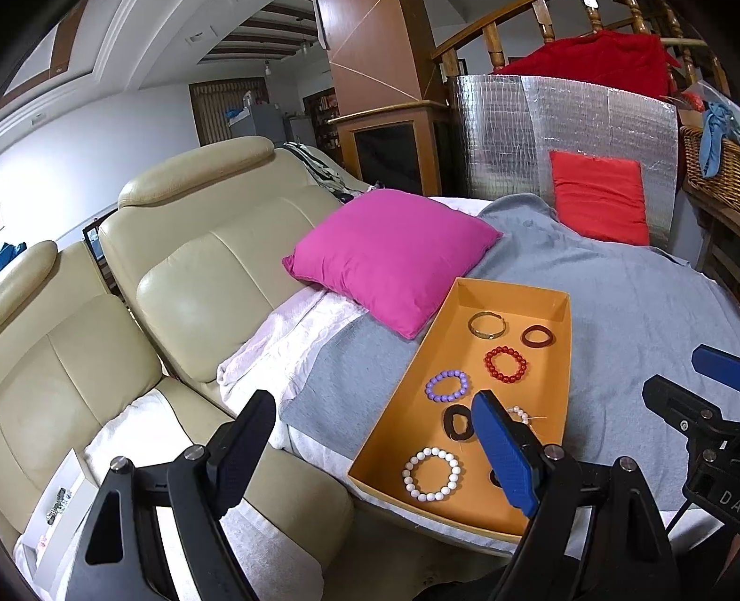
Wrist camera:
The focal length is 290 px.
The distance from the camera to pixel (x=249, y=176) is 75.0 centimetres.
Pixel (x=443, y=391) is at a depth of 35.9 centimetres.
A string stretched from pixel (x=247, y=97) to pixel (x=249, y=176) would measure 383.5 centimetres.
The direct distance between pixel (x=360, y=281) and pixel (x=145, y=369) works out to 53.2 centimetres.
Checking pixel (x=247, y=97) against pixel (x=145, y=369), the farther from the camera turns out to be pixel (x=247, y=97).
